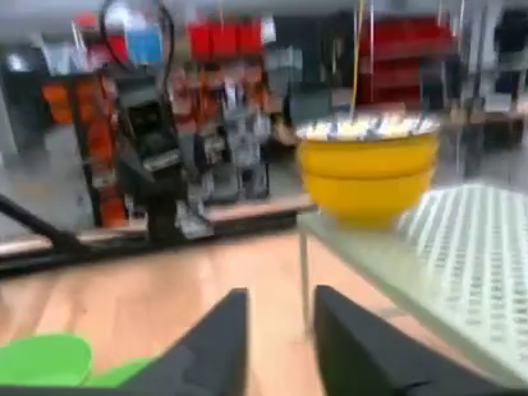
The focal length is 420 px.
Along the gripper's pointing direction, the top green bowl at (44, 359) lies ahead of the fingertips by 24 cm.
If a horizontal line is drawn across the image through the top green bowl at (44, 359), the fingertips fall above it.
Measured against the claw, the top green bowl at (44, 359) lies left.
